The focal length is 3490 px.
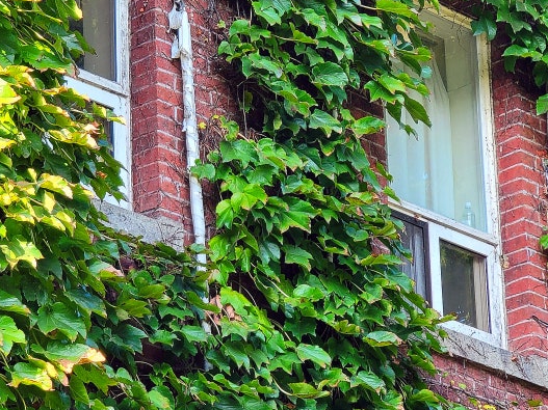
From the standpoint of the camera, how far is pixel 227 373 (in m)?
17.0

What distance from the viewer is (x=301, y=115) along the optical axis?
19.1m

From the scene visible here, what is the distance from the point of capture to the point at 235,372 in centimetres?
1719

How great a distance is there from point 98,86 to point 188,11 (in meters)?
0.94

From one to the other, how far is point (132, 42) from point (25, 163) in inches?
148

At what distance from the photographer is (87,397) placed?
1493 centimetres

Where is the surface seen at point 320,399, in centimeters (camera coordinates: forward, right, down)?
(1773, 24, 99)

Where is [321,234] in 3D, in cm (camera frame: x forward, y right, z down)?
(1854, 25, 15)

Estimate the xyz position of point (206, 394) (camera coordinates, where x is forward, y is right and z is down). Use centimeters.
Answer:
(1639, -32, 89)

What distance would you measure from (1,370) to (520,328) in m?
7.39

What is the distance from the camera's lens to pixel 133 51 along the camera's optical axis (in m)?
18.8

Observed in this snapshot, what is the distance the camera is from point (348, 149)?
19.2 metres

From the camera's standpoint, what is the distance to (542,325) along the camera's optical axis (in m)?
21.4

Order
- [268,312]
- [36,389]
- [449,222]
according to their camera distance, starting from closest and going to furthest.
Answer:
[36,389] < [268,312] < [449,222]

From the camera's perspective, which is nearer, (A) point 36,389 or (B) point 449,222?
(A) point 36,389

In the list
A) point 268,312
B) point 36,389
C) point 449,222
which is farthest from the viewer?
point 449,222

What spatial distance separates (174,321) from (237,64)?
2623 mm

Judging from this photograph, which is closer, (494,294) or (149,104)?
(149,104)

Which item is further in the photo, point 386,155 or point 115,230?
point 386,155

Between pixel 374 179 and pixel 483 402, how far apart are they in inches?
59.6

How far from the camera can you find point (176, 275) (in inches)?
672

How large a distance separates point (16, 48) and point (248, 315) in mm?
2474

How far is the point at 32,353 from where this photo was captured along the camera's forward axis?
14435mm
